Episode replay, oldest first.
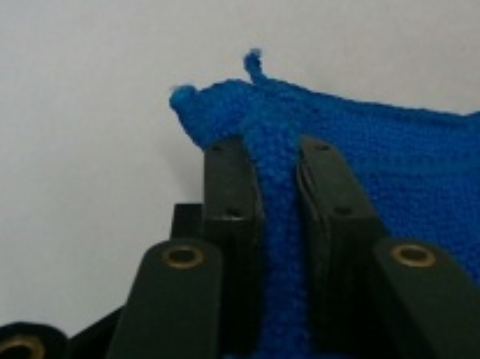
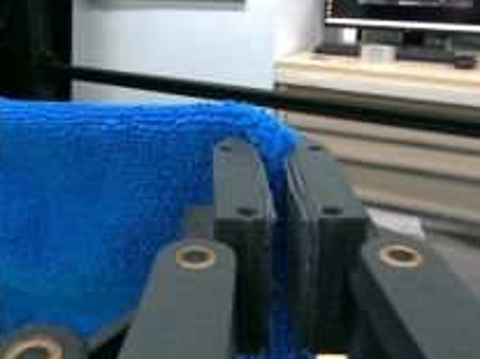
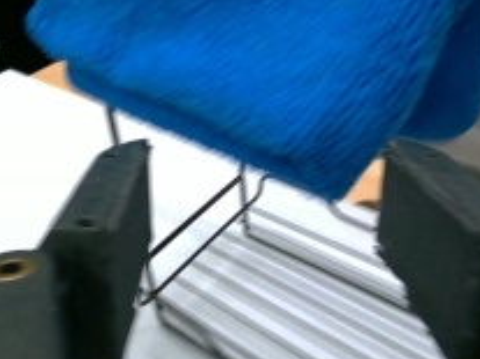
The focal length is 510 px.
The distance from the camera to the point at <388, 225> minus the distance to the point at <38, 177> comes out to -40.6 cm.
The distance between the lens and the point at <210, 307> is 37.2 cm.
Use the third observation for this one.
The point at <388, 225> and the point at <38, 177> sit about 46.9 cm from each other.
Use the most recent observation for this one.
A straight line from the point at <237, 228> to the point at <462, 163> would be 121.6 cm long.
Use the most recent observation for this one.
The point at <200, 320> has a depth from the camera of 36.3 cm.
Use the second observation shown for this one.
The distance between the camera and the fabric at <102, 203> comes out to 15.0 cm.
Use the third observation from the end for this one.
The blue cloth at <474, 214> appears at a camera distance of 10.4 cm.
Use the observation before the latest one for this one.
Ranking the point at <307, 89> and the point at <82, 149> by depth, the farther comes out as the point at <307, 89>.
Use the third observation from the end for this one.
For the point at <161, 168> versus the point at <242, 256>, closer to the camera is the point at <242, 256>.
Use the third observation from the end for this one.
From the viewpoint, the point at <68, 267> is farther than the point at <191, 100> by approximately 2.6 cm.
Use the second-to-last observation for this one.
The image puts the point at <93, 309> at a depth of 16.1 cm.
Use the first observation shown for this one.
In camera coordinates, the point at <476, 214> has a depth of 10.4 cm.
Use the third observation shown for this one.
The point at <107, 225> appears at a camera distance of 7.2 cm.
